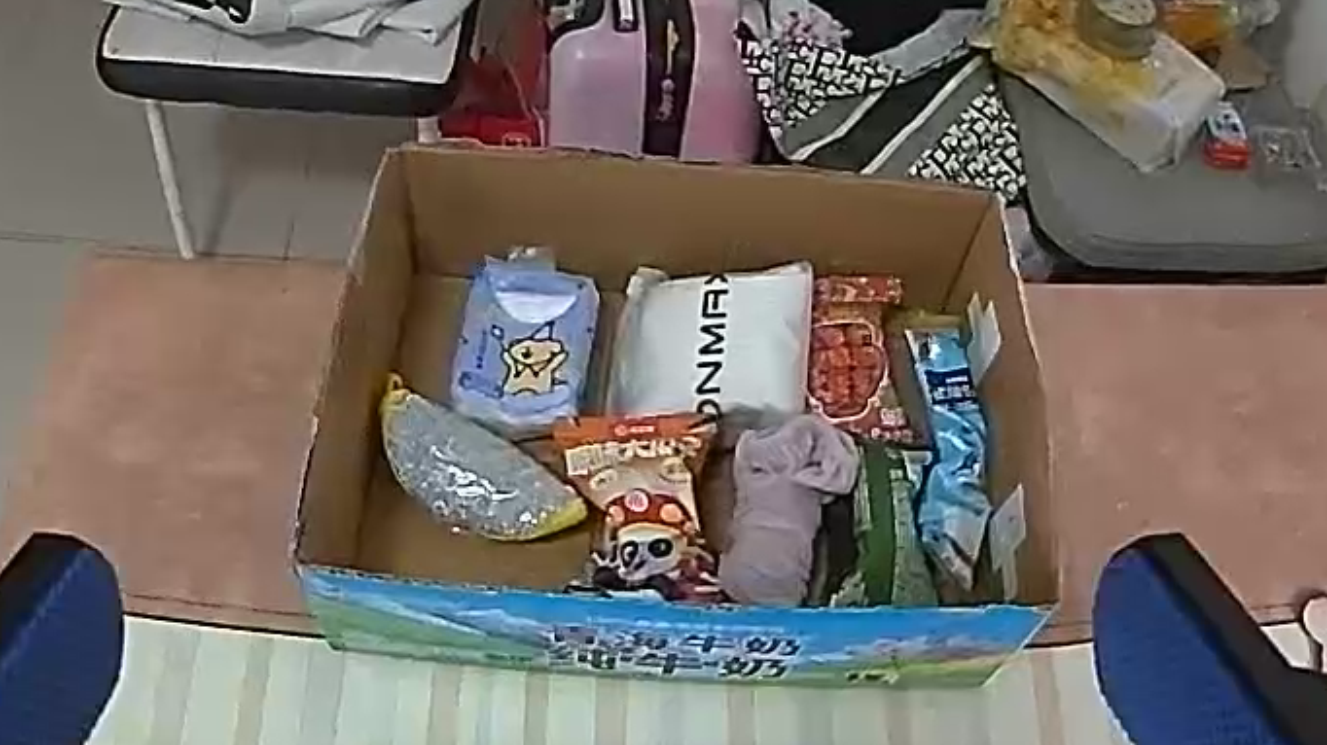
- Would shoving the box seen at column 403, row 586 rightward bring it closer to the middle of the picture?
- Yes.
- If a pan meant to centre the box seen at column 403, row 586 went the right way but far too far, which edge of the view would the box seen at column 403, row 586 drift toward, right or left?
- Right.
